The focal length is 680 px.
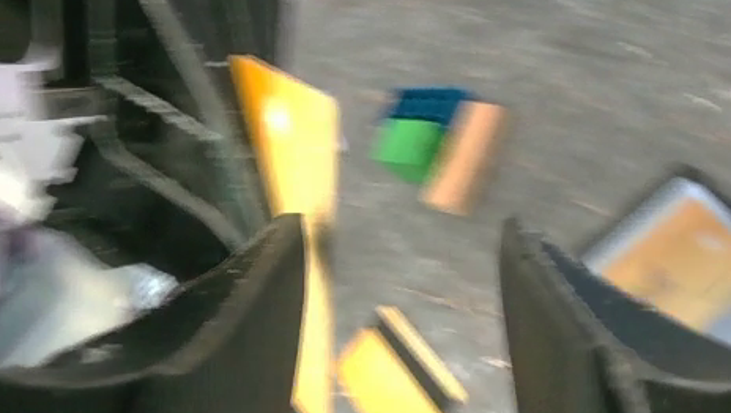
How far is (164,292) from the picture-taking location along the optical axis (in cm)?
61.0

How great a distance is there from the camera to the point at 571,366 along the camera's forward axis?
8.2cm

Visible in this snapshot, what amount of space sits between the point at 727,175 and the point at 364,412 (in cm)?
24.0

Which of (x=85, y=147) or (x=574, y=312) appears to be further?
(x=85, y=147)

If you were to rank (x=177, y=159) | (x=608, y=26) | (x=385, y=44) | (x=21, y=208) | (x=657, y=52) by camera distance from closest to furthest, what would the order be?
(x=177, y=159)
(x=657, y=52)
(x=608, y=26)
(x=21, y=208)
(x=385, y=44)

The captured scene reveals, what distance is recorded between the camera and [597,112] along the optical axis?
394 millimetres

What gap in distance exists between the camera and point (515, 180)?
0.411m

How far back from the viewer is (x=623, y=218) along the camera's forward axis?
354mm

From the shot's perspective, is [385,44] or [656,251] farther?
[385,44]

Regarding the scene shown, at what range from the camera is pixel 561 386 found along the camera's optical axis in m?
0.087

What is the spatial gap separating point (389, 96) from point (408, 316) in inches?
7.39

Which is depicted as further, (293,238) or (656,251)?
(656,251)

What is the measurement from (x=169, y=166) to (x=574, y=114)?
275 millimetres

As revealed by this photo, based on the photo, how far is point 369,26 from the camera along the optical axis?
595 millimetres

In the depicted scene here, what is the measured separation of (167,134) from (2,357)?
666 mm

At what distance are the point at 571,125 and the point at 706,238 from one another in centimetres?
11.7

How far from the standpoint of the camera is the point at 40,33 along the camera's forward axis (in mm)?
207

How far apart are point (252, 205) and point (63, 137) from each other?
365 mm

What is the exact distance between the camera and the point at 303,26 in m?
0.670

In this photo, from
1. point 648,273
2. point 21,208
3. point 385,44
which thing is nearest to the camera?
point 648,273

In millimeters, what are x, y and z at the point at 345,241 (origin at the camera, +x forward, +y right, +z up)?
(489, -13, -24)

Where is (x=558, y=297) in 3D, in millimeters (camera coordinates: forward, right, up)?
(95, 27, -13)

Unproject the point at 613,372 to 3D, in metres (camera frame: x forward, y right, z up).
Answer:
(0.067, 0.024, -0.016)
